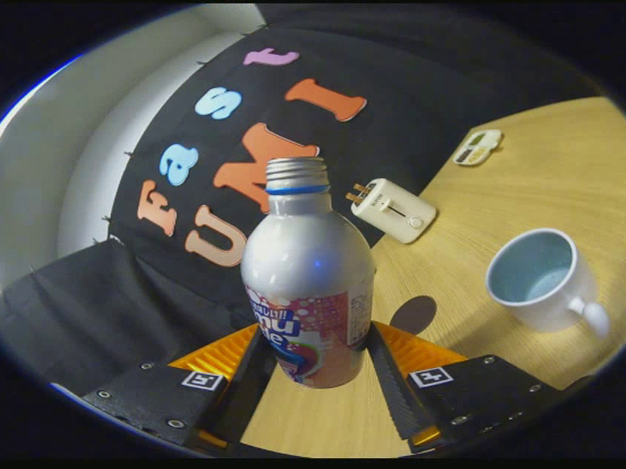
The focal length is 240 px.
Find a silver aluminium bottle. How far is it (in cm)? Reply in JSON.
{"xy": [306, 261], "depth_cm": 9.8}
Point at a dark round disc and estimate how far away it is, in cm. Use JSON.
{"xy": [415, 313], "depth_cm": 34.0}
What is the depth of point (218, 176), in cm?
92.1
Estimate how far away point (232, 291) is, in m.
1.113
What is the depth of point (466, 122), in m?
0.644
